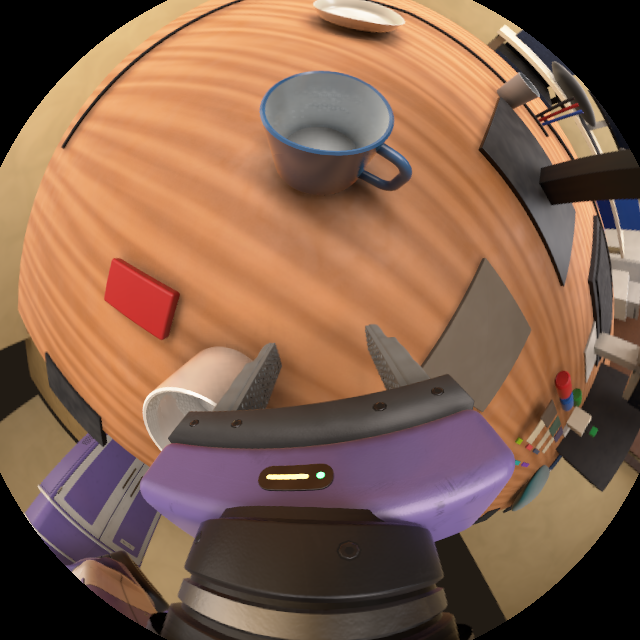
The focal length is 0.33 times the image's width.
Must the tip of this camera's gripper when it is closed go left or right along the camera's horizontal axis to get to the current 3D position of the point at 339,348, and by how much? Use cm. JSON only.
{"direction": "right", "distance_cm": 2.0}

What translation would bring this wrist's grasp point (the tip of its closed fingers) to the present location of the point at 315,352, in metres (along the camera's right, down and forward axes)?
(-0.007, 0.012, 0.049)

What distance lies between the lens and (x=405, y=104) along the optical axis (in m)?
0.168

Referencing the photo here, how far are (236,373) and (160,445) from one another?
0.369ft

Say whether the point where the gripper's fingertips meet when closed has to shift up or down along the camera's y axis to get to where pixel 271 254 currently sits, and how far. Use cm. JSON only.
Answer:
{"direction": "up", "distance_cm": 9.0}

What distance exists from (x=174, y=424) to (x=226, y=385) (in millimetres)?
100

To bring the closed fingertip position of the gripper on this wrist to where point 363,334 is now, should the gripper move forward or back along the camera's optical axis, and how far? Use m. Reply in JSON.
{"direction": "forward", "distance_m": 0.049}

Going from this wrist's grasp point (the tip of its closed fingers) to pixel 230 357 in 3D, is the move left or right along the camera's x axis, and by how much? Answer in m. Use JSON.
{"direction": "left", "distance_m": 0.092}

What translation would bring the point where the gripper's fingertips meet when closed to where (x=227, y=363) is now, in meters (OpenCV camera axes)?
(-0.089, 0.018, 0.002)

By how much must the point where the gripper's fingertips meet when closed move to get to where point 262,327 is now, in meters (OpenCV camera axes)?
(-0.063, -0.015, 0.038)

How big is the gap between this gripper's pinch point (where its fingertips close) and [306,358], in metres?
0.056

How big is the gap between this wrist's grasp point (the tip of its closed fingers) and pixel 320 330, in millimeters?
46

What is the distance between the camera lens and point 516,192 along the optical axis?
0.197 meters

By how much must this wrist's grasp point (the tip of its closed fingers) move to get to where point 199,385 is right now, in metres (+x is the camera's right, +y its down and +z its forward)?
(-0.092, 0.025, -0.047)

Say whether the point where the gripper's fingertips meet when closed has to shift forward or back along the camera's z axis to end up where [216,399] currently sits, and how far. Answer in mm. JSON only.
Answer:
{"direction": "back", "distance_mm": 51}

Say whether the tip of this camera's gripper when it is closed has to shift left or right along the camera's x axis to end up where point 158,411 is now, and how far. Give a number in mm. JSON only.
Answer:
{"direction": "left", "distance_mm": 157}

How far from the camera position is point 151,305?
7.38 inches

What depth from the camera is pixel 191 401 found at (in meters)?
0.217

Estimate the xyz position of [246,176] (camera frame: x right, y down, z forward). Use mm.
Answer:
(-79, -154, 184)

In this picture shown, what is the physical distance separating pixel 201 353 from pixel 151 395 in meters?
0.080
